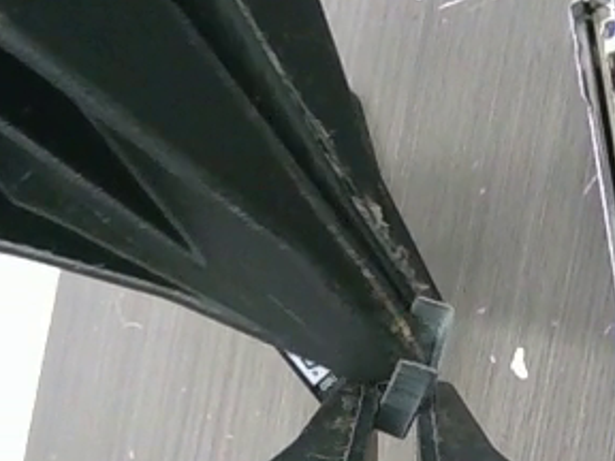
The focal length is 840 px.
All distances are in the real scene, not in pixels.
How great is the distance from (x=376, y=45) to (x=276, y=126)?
26.6 centimetres

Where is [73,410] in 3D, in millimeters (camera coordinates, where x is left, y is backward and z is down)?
(169, -625, 133)

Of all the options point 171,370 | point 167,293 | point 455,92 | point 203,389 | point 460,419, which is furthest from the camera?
point 171,370

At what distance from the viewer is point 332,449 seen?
103mm

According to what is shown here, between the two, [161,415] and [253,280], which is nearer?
[253,280]

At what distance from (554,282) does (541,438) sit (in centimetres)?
5.1

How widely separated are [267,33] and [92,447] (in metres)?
0.506

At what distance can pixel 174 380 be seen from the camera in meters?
0.494

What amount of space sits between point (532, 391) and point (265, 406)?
0.554 feet

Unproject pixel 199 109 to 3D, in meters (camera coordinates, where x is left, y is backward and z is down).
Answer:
(0.014, -0.113, -0.016)

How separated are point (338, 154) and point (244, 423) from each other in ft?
1.012

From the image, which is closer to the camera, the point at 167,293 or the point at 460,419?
the point at 460,419

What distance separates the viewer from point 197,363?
47.2cm

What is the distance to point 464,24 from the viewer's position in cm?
33.4

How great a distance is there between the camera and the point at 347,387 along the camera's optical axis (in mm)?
132

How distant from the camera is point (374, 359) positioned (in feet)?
0.402

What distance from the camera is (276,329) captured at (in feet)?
0.421

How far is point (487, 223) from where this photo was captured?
0.987 feet

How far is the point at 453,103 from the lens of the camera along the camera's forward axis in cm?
32.9

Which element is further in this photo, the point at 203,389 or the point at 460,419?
the point at 203,389

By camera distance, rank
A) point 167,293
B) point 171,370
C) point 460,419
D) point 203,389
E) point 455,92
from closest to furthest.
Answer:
point 460,419, point 167,293, point 455,92, point 203,389, point 171,370

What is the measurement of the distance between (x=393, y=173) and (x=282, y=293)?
237 millimetres

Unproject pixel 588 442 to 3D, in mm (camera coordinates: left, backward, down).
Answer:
(-86, -244, 65)
